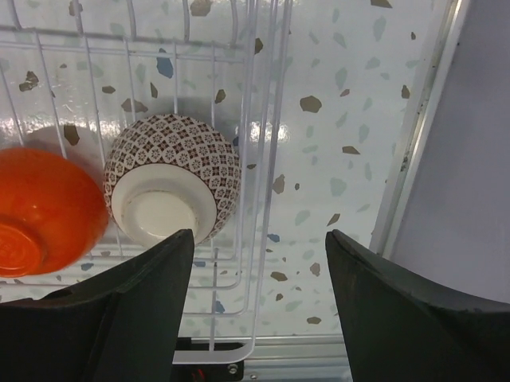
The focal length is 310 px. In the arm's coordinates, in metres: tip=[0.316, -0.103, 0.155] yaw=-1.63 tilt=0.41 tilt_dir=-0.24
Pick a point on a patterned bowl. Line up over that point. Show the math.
Patterned bowl: pixel (172, 177)
Going straight down, the gripper lands at: (247, 140)
Gap right in the image: about -0.053 m
Gap up in the image: about -0.001 m
Image right, in the arm's axes = (cos(yaw), sin(yaw)) = (cos(-1.63), sin(-1.63)) = (-0.059, -0.998)
Image up, in the arm's axes = (-sin(yaw), cos(yaw)) = (0.998, -0.059)
Move = gap right * image right + gap up * image up = -0.053 * (-0.059, -0.998) + (-0.001) * (0.998, -0.059) = (0.002, 0.053) m
New position = tip + move = (0.316, -0.103) + (0.002, 0.053) = (0.318, -0.050) m
Distance to move = sqrt(0.002^2 + 0.053^2) = 0.053 m
Lined up before the move (within 0.02 m)? 0.053 >= 0.02, so no
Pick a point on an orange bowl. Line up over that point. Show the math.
Orange bowl: pixel (53, 215)
Going straight down, the gripper lands at: (247, 140)
Gap right in the image: about -0.146 m
Gap up in the image: about -0.033 m
Image right, in the arm's axes = (cos(yaw), sin(yaw)) = (cos(-1.63), sin(-1.63)) = (-0.059, -0.998)
Image up, in the arm's axes = (-sin(yaw), cos(yaw)) = (0.998, -0.059)
Move = gap right * image right + gap up * image up = -0.146 * (-0.059, -0.998) + (-0.033) * (0.998, -0.059) = (-0.024, 0.148) m
New position = tip + move = (0.316, -0.103) + (-0.024, 0.148) = (0.292, 0.045) m
Distance to move = sqrt((-0.024)^2 + 0.148^2) = 0.150 m
Lined up before the move (within 0.02 m)? 0.150 >= 0.02, so no
